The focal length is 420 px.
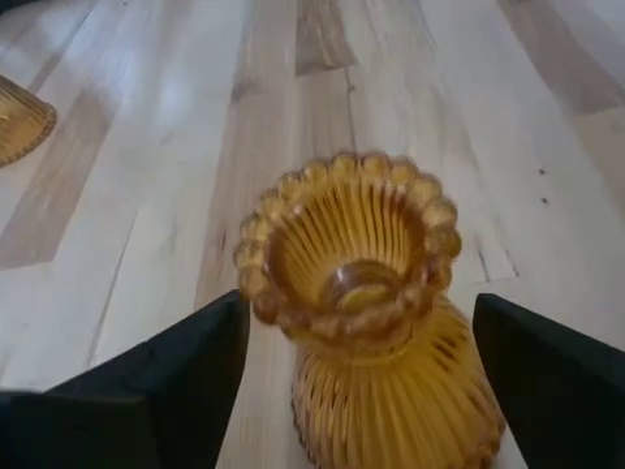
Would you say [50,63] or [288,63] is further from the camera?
[50,63]

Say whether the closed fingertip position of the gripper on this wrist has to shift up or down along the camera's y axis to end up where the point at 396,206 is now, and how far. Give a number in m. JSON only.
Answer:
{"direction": "up", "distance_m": 0.025}

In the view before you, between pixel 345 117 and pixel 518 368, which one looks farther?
pixel 345 117

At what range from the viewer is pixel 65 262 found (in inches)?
8.51

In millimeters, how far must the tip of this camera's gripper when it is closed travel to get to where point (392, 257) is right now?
29

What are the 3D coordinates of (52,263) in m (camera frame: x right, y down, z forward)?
(-0.132, 0.015, 0.218)

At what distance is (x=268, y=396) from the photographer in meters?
0.147

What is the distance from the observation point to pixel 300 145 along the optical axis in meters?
0.226

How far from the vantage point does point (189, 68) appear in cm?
30.9

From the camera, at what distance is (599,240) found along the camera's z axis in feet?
0.490

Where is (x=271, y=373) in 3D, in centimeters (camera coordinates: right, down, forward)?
(-1.5, 5.0, 15.2)

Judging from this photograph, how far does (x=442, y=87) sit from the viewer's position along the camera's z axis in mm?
224

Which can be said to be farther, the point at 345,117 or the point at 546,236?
the point at 345,117

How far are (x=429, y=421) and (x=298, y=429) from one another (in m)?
0.049

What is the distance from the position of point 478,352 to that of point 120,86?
316 mm

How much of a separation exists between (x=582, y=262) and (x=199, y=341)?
0.136 meters

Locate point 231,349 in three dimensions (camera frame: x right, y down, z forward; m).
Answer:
(-0.017, 0.025, 0.091)

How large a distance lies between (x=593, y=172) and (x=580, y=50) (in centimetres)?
8.7

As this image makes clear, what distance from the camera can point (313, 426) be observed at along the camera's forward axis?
0.119 metres

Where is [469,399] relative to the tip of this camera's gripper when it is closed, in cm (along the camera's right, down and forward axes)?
(2.5, 2.2, -0.4)

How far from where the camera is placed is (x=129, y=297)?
19.1 cm

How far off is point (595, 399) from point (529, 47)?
22.0 centimetres

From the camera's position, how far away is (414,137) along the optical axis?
207mm

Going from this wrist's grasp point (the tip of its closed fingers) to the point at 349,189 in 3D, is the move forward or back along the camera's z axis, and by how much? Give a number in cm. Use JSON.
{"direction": "back", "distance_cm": 2.9}

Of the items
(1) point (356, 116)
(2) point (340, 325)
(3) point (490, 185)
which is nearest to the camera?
(2) point (340, 325)

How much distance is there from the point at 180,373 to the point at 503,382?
6.5 centimetres

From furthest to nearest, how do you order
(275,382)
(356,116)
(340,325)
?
(356,116), (275,382), (340,325)
